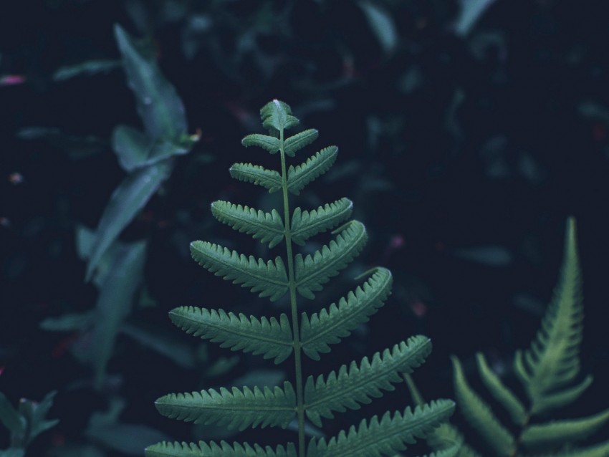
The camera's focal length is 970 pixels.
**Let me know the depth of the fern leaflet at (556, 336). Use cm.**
47.9 cm or so.

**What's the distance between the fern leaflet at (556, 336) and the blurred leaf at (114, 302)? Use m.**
Best guess: 0.237 m.

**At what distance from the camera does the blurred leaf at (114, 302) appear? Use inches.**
Estimated at 21.1 in.

